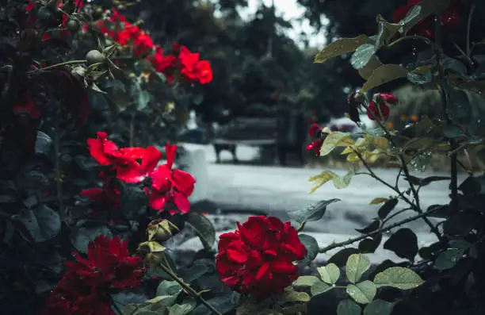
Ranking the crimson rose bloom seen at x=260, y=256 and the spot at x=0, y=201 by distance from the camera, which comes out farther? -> It's the spot at x=0, y=201.
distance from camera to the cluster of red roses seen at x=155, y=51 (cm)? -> Somewhere near 141.9 cm.
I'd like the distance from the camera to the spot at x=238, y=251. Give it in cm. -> Depth: 82.9 cm.
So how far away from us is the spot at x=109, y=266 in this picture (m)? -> I'd say 0.857 m.
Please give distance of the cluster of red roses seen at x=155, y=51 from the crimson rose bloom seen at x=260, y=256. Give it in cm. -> About 67.8 cm, straight-line.
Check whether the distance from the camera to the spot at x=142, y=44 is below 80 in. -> yes
